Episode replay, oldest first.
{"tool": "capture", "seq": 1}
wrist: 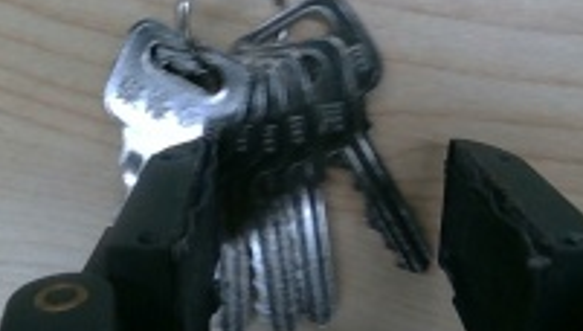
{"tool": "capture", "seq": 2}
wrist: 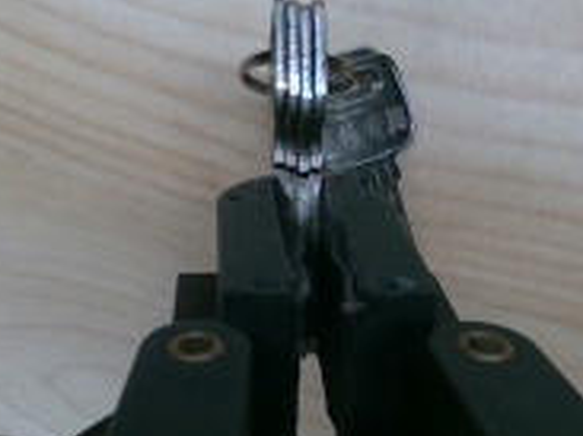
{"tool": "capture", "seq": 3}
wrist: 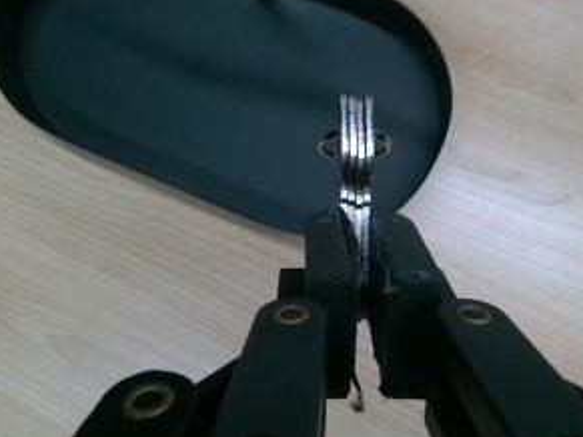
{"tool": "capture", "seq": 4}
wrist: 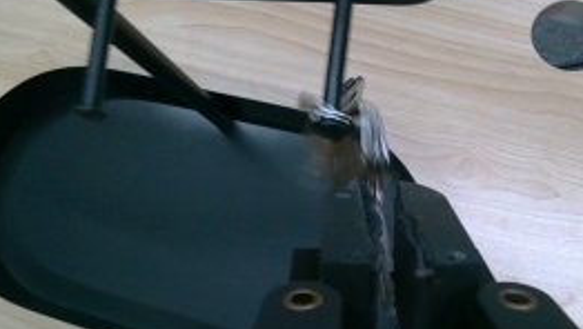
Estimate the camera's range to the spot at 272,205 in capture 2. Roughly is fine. roughly 99mm
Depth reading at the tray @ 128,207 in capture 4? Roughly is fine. roughly 327mm
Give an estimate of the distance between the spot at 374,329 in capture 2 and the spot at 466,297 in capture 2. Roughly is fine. roughly 69mm
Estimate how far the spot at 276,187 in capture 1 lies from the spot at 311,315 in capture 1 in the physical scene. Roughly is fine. roughly 27mm
